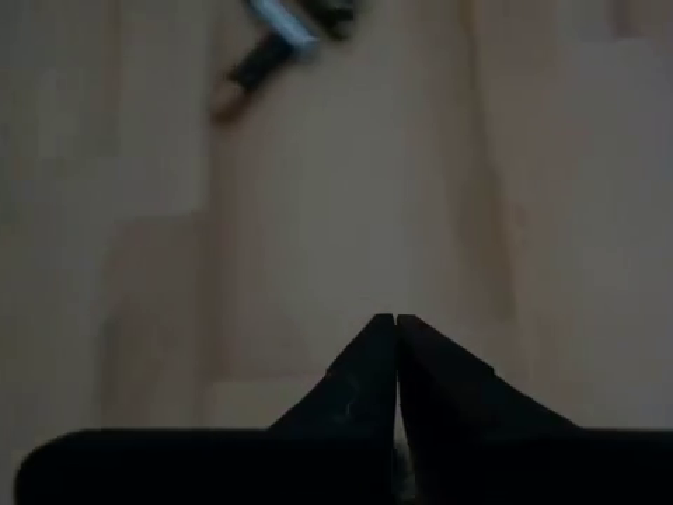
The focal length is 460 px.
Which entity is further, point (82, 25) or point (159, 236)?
point (82, 25)

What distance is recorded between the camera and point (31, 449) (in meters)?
0.197

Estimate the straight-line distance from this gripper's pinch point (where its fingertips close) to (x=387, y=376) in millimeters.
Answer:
37

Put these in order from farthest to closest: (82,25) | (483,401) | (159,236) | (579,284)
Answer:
1. (82,25)
2. (159,236)
3. (579,284)
4. (483,401)

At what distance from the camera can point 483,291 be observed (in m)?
0.199

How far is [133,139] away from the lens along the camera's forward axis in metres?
0.231

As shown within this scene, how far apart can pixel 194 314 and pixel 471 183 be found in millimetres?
141

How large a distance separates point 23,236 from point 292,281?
13.3cm

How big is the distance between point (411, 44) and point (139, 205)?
158 mm

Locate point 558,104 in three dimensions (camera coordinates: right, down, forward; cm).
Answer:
(10.8, -7.2, 21.8)

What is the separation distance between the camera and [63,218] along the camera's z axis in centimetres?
22.3

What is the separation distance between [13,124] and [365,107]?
181 millimetres

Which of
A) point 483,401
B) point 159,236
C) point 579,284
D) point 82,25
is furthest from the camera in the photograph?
point 82,25

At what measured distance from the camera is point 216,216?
0.217m

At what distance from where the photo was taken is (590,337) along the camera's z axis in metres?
0.191

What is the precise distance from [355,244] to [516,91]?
11.1cm

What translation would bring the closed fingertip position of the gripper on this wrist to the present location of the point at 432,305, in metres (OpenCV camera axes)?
(0.029, 0.004, 0.091)

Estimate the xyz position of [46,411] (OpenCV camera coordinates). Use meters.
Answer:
(-0.126, 0.070, 0.200)

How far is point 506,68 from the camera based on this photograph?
0.225 meters

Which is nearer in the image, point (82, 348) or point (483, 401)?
point (483, 401)

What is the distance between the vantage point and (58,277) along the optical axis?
0.707 ft

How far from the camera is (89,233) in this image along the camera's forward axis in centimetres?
22.0

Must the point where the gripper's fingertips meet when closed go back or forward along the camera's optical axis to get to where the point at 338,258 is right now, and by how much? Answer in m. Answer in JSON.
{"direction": "forward", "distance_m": 0.099}

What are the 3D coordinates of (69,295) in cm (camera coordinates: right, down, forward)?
(-12.3, 2.0, 21.3)

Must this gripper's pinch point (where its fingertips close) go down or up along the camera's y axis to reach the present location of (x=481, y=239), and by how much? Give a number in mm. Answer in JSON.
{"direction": "up", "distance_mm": 25}

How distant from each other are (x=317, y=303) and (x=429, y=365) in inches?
5.10
